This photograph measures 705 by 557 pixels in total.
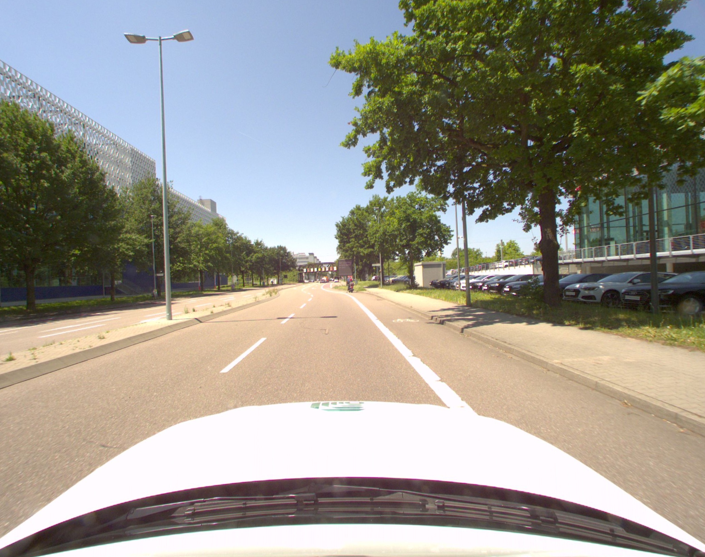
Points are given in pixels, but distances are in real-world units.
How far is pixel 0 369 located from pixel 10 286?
48819 mm

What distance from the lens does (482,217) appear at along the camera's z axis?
15.7m

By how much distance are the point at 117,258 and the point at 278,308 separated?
3029cm

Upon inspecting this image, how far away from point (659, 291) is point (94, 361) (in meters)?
15.0

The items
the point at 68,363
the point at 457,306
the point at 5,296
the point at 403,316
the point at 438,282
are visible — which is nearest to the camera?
the point at 68,363

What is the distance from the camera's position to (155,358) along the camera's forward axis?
21.2 ft

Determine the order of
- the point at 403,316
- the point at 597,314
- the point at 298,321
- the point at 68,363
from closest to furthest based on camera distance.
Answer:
the point at 68,363 → the point at 597,314 → the point at 298,321 → the point at 403,316

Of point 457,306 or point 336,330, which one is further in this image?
point 457,306

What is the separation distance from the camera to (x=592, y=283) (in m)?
13.2

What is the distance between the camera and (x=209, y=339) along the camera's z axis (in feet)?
27.4

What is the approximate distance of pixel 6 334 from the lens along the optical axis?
1260 centimetres

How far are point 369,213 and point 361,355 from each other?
148ft

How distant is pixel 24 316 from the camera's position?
78.5 feet

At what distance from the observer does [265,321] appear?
39.4 ft

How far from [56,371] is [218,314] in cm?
842

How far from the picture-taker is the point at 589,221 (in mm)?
53379

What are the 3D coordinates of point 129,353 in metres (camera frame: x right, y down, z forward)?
(-4.84, 1.61, 6.90)

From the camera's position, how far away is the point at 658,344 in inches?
239

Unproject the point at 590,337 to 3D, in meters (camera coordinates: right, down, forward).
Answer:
(4.80, 1.18, 7.01)

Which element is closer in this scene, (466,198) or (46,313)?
(466,198)

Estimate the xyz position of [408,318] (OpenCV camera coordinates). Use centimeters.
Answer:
(202, 145, 1223)

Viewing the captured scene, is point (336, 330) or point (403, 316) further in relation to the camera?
point (403, 316)

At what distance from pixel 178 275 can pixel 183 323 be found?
180 ft
